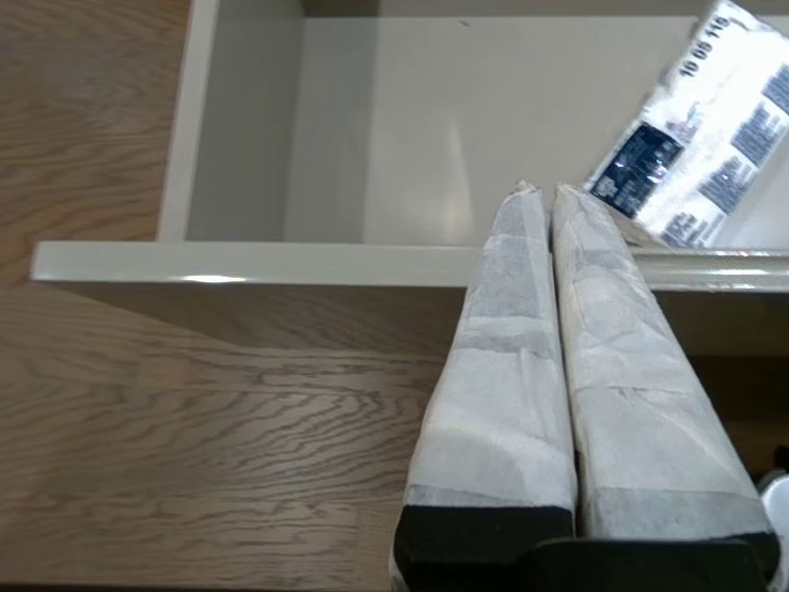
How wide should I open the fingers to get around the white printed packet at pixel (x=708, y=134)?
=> approximately 9.2 cm
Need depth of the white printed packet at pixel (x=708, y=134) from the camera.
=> approximately 48.2 cm
